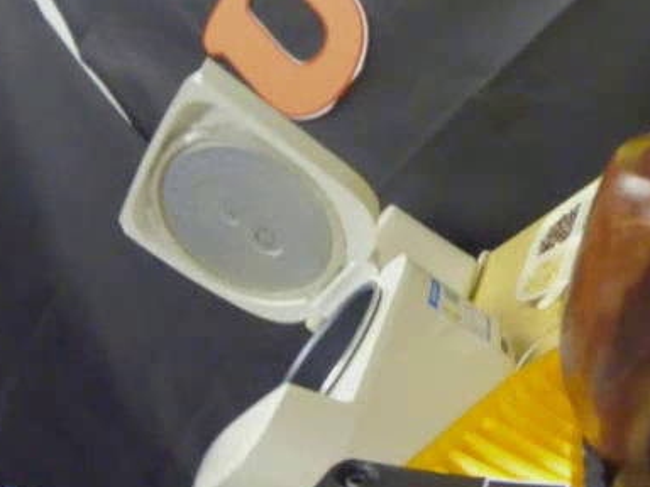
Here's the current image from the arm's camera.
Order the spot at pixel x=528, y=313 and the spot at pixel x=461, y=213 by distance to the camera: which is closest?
Between the spot at pixel x=528, y=313 and the spot at pixel x=461, y=213, the lens is nearest to the spot at pixel x=528, y=313.
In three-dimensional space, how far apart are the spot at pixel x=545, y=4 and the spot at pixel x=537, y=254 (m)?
The distance separating the spot at pixel x=545, y=4 and the spot at pixel x=537, y=254 is roughly 0.353 metres.
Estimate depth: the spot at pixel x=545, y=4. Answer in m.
The spot at pixel x=545, y=4 lies at roughly 0.560 metres from the camera.
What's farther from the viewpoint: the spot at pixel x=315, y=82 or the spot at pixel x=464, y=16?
Of the two, the spot at pixel x=315, y=82 and the spot at pixel x=464, y=16, the farther is the spot at pixel x=315, y=82.
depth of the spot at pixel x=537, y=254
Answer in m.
Judging by eye, the spot at pixel x=537, y=254 is 0.611 metres from the camera.
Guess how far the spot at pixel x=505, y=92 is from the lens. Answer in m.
The spot at pixel x=505, y=92 appears at a camera distance of 0.665 metres.
